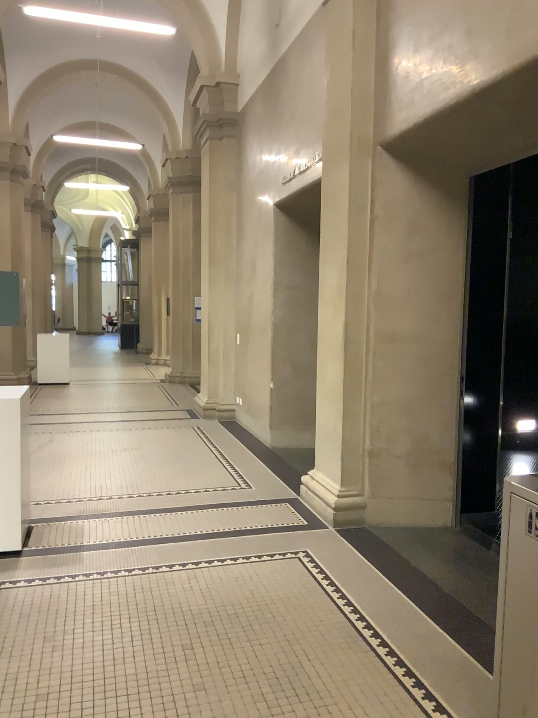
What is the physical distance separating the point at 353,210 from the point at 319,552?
2.38 metres

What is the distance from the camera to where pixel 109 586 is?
3.33 metres

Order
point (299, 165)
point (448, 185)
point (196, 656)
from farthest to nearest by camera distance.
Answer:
1. point (299, 165)
2. point (448, 185)
3. point (196, 656)

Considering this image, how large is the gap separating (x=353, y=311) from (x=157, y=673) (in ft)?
8.86

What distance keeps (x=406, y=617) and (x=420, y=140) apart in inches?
111

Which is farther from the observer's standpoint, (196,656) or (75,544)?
(75,544)

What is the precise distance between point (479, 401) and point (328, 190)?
195cm

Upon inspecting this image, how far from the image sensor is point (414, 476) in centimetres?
440

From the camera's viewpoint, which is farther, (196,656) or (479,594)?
(479,594)

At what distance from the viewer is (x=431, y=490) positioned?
440cm

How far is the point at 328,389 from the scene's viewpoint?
4.66 metres

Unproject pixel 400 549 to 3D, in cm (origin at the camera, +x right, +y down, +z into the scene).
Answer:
(87, 130, 391)

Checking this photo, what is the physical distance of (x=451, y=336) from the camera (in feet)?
14.2

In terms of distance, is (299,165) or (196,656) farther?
(299,165)

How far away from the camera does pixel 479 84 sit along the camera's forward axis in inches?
121

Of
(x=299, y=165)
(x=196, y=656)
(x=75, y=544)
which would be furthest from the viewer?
(x=299, y=165)

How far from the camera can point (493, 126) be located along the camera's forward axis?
11.0 ft

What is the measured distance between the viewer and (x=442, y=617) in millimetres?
3068

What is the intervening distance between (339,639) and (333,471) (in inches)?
72.3

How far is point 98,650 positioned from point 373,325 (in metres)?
2.73

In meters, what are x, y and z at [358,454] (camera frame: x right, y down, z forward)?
(0.67, 0.76, 4.41)

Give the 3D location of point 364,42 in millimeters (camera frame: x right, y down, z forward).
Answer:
(684, -2192, 4246)

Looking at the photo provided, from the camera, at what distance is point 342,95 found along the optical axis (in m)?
4.41
